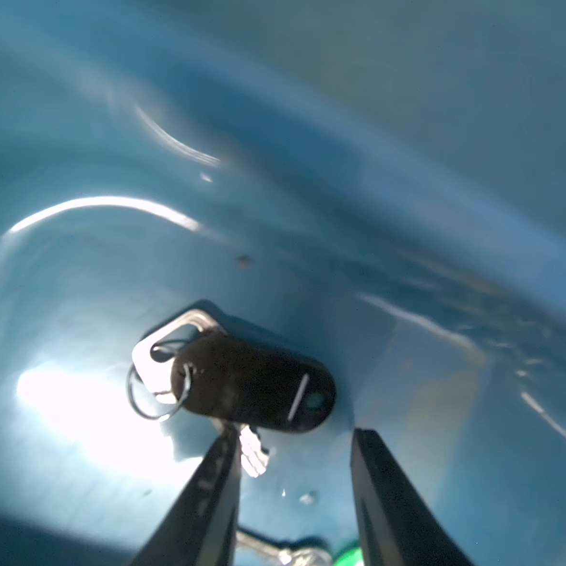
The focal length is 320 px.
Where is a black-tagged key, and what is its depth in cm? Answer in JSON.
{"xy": [253, 385], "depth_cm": 9.2}
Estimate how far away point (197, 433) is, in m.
0.098
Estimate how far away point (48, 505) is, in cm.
9.5
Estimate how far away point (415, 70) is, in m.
0.092
